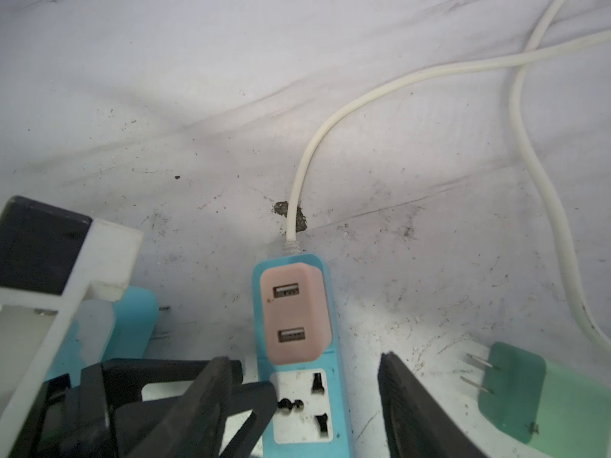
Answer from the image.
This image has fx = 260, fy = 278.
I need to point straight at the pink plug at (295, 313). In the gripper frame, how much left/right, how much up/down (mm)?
left by 2 / down by 20
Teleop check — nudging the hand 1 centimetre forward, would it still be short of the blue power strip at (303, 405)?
Yes
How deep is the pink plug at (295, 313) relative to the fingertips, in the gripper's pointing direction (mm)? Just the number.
45
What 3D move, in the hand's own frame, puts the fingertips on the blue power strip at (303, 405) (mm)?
right by 2 / down by 65 / forward by 25
